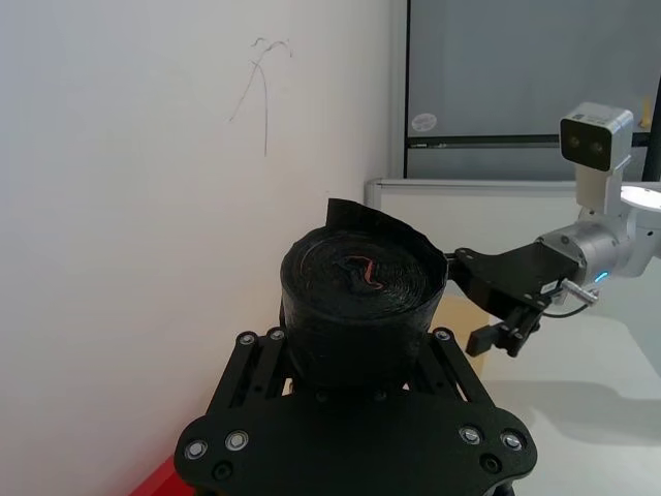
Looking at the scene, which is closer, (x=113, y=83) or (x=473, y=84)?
(x=113, y=83)

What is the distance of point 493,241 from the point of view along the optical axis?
0.914 m

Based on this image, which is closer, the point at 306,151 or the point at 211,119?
the point at 211,119

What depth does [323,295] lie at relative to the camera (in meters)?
0.122

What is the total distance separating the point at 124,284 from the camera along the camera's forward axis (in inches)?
12.78

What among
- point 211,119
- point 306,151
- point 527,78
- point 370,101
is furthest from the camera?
point 527,78

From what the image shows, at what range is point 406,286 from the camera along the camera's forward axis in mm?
126

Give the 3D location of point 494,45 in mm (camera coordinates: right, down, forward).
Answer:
(424, -523, 1038)

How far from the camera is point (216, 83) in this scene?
415 millimetres

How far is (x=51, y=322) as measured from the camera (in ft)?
0.876

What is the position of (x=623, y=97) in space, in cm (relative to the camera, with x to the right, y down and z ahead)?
(71.0, -36.6, 97.2)

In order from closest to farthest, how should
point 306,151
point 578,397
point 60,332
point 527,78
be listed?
point 60,332, point 578,397, point 306,151, point 527,78

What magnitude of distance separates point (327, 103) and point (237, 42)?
0.279 meters

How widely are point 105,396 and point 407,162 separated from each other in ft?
3.328

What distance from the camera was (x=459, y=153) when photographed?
3.696ft

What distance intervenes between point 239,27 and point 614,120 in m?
0.372

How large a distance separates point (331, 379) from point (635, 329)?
3.076ft

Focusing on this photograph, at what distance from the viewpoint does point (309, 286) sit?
12.4 centimetres

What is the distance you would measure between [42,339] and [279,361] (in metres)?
0.204

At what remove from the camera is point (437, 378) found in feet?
0.466

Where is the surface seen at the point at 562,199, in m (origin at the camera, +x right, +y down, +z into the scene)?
(0.492, -0.104, 0.852)

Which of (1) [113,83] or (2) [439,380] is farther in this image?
(1) [113,83]

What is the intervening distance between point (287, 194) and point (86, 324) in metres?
0.349
